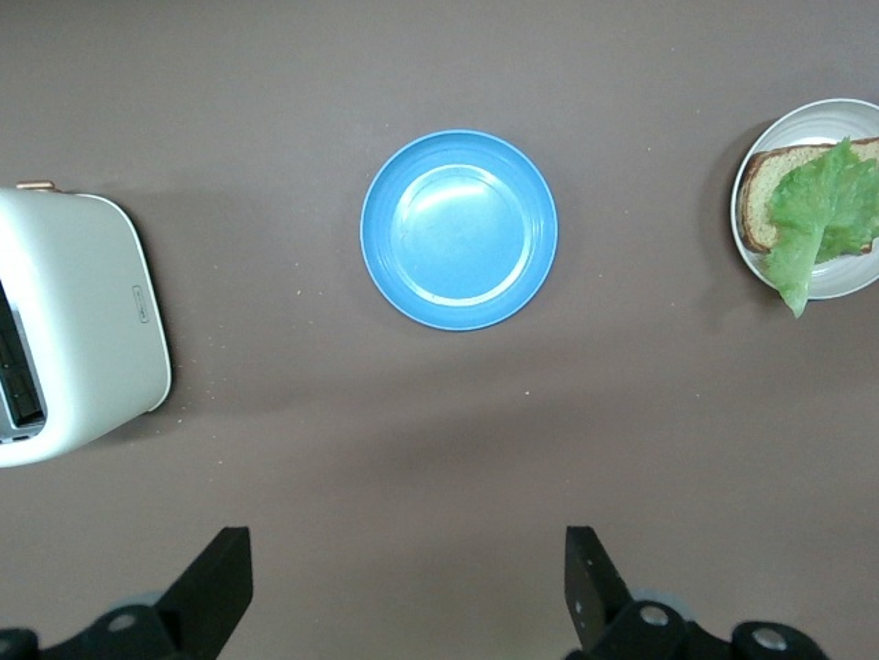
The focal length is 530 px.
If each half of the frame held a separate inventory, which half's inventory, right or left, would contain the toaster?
Left.
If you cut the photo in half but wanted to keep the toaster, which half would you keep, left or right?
Left.
